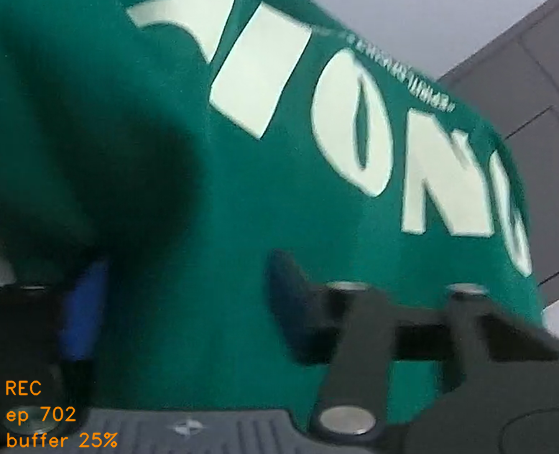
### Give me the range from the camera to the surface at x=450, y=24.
About 1.69 m from the camera.

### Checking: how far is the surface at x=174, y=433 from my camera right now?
It's roughly 0.07 m from the lens.

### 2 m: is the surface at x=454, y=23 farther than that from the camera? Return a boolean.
False

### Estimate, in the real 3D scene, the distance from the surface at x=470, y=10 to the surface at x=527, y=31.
My estimate is 0.22 m.

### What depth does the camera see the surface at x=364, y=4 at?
1.61 m or so.

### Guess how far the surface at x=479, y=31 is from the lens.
I'd estimate 1.71 m.

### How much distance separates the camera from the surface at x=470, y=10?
Close to 1.64 m.

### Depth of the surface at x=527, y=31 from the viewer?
Its depth is about 1.64 m.

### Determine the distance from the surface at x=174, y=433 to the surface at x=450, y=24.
roughly 1.87 m

